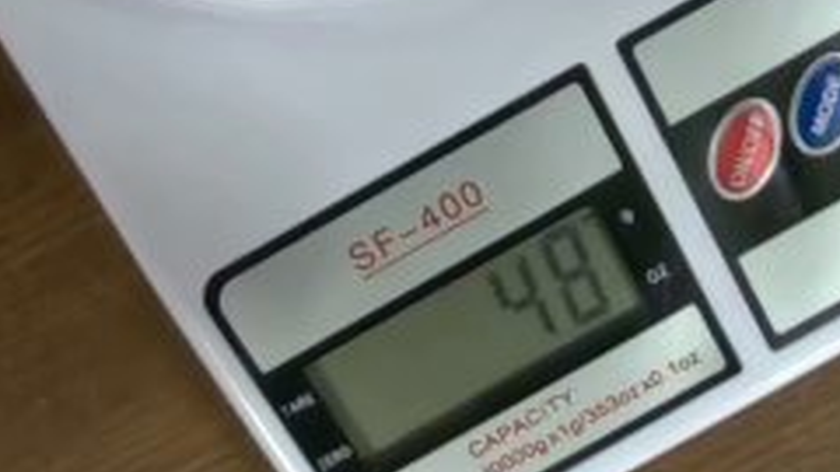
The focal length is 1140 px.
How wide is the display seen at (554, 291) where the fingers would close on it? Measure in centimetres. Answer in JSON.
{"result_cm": 1.7}

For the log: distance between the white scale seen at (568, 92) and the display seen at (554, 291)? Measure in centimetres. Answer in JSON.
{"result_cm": 3.1}

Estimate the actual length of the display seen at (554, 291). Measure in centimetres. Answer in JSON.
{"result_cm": 5.1}

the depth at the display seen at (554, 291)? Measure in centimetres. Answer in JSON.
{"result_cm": 18.0}

